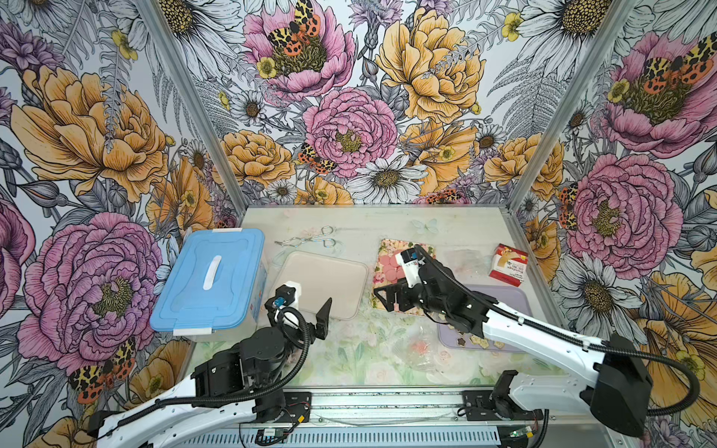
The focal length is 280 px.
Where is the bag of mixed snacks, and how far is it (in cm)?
(416, 351), 81.0 cm
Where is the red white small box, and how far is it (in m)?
(509, 264), 1.002 m
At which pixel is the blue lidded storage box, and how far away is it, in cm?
(215, 289), 78.8 cm
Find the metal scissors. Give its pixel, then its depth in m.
(326, 231), 1.156 m
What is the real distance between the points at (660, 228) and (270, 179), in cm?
121.7
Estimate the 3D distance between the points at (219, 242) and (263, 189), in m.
0.39
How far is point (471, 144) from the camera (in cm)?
105.4
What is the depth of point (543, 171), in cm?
107.4
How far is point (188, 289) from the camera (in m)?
0.79
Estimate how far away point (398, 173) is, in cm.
116.0
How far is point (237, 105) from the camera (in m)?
0.94
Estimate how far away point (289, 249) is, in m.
1.10
